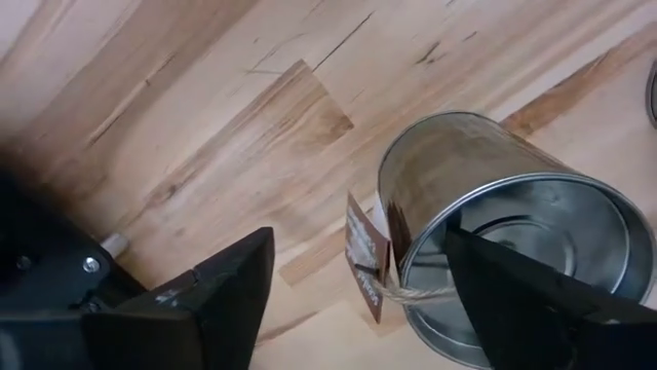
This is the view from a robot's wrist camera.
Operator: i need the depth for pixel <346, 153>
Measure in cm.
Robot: Approximately 18.2 cm.
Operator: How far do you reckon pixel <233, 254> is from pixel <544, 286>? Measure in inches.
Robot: They're about 2.7 in apart.
